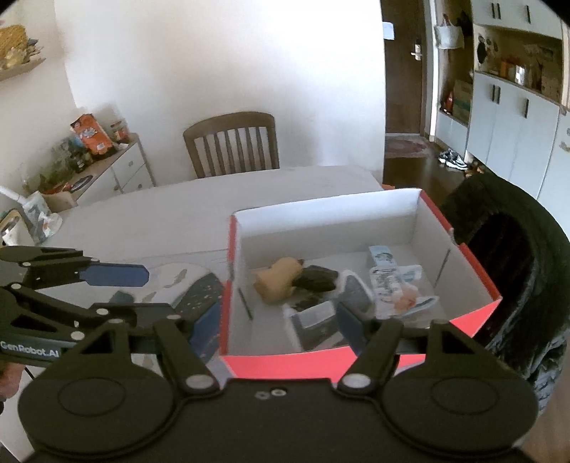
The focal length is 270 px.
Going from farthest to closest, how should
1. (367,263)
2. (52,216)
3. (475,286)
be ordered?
(52,216), (367,263), (475,286)

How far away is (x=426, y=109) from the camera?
2406 millimetres

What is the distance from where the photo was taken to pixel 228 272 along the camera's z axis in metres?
0.28

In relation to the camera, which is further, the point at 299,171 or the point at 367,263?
the point at 299,171

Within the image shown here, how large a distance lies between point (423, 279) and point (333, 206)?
6.92 inches

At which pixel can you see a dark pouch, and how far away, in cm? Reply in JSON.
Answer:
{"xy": [201, 290], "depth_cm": 40.2}

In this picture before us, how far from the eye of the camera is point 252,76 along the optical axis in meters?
1.03

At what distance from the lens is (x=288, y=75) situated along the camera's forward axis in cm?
103.6

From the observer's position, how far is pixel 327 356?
204 mm

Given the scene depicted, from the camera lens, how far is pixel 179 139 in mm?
1230

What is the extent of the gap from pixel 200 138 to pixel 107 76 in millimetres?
648

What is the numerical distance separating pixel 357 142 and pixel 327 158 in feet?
0.59

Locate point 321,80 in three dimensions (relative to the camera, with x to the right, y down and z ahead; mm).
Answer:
(192, -754, 1049)

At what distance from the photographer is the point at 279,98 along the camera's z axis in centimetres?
111.3

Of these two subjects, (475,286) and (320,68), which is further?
(320,68)

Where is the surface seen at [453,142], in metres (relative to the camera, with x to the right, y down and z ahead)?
(1.783, -1.042, 2.157)

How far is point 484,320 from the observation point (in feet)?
0.71

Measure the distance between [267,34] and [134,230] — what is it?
3.249ft
